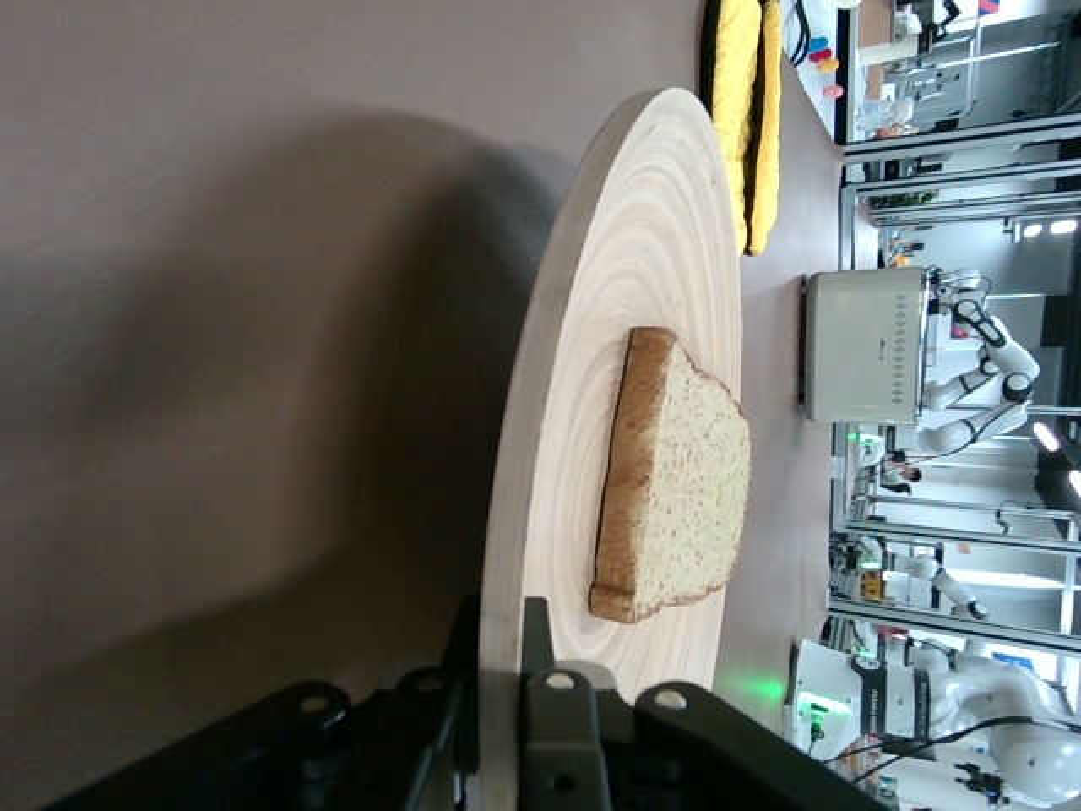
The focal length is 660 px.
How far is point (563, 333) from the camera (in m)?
0.134
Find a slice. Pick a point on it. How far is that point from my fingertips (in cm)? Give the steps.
Where the fingertips would meet: at (504, 660), depth: about 16.4 cm
Slice: at (673, 506), depth: about 27.5 cm
Ahead = object depth - fingertip depth = 27.5 - 16.4 = 11.1 cm
Right of the fingertips: about 6.4 cm
Down from the fingertips: about -2.3 cm
Total distance = sqrt(ahead^2 + right^2 + down^2) = sqrt(11.1^2 + 6.4^2 + (-2.3)^2) = 13.0 cm
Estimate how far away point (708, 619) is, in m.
0.357
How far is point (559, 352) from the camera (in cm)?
13.5
